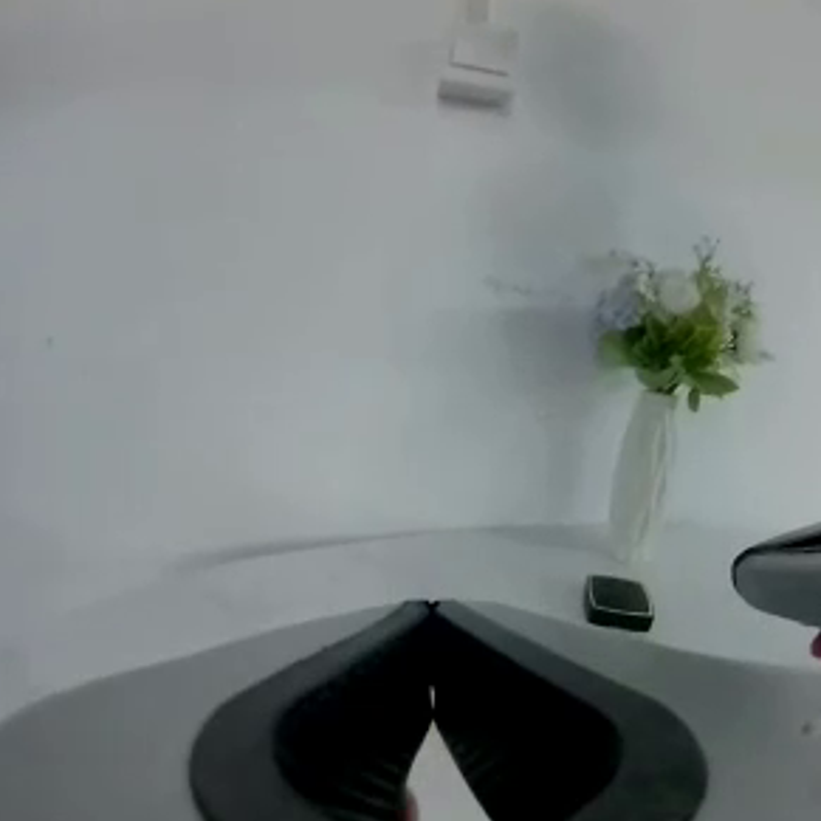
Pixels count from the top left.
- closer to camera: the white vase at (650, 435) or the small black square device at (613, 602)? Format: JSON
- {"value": "small black square device"}
